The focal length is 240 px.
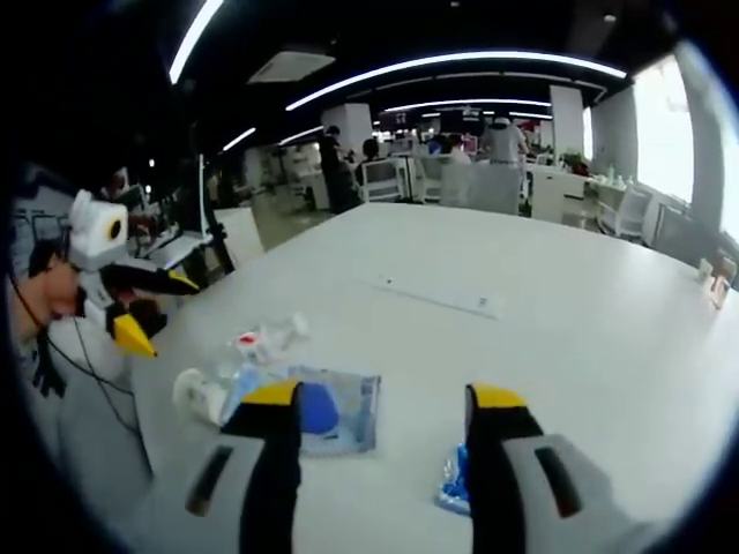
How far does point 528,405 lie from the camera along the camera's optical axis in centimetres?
22.9

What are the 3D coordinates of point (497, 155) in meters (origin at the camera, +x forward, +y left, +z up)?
(2.059, -1.216, 1.304)

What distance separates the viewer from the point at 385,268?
0.57 m

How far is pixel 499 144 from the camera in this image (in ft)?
6.48

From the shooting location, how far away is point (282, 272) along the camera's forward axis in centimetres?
62.9

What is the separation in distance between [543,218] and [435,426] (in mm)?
2957

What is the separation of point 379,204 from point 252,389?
1.00 meters

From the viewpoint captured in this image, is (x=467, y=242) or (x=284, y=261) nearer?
(x=467, y=242)

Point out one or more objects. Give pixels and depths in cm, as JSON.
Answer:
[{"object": "long thin strip", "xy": [433, 298], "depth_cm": 44.8}, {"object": "bag", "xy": [323, 410], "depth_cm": 26.4}]

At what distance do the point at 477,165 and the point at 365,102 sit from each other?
557.6cm

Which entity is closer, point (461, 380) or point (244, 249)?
point (461, 380)

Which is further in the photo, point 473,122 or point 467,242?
point 473,122

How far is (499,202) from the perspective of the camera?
1081 mm

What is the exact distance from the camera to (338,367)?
1.096 ft

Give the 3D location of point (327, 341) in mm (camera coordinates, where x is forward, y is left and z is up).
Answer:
(385, 87, -101)

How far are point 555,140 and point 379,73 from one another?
148.74 inches

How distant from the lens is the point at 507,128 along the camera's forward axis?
182.7 centimetres

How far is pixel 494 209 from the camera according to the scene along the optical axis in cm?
111.1
